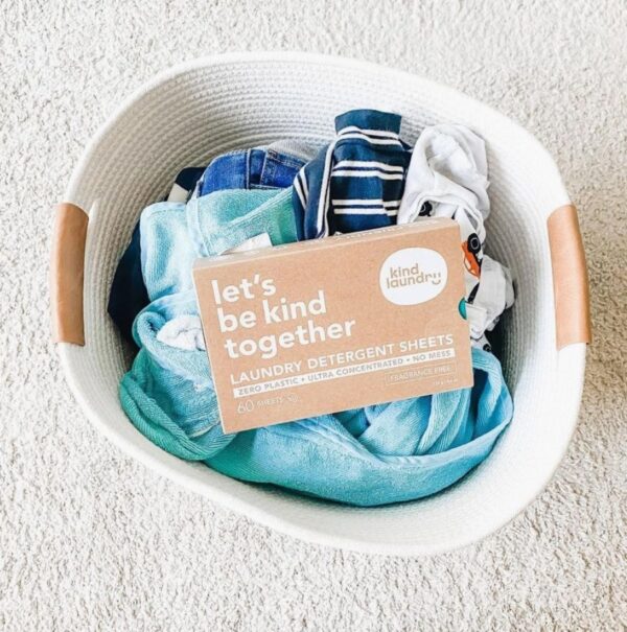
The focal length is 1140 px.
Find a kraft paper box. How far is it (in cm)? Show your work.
Position in the image: (335, 323)
Edges: (208, 350), (463, 296)
Size in the image = √((463 − 208)² + (350 − 296)²) = 261 px
True size ≈ 20.2 cm
Distance from the camera = focal length × true size / size in the image = 1140 × 20.2 / 261 = 88.2 cm
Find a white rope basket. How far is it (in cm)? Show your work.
Position in the image: (307, 112)
Edges: (115, 116), (562, 454)
Size in the image = √((562 − 115)² + (454 − 116)²) = 560 px
True size ≈ 48.1 cm
Distance from the camera = focal length × true size / size in the image = 1140 × 48.1 / 560 = 97.9 cm
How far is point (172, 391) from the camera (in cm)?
96.2
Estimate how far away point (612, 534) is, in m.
1.13
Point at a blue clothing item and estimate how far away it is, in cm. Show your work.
Position in the image: (318, 442)
Edges: (120, 395), (487, 454)
Size in the image = √((487 − 120)² + (454 − 395)²) = 372 px
True size ≈ 31.2 cm
Distance from the camera = focal length × true size / size in the image = 1140 × 31.2 / 372 = 95.6 cm
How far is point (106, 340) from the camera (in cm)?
99.2
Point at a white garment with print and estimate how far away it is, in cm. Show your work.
Position in the image: (465, 204)
Edges: (432, 126), (484, 346)
Size in the image = √((484 − 432)² + (346 − 126)²) = 226 px
True size ≈ 19.3 cm
Distance from the camera = focal length × true size / size in the image = 1140 × 19.3 / 226 = 97.4 cm
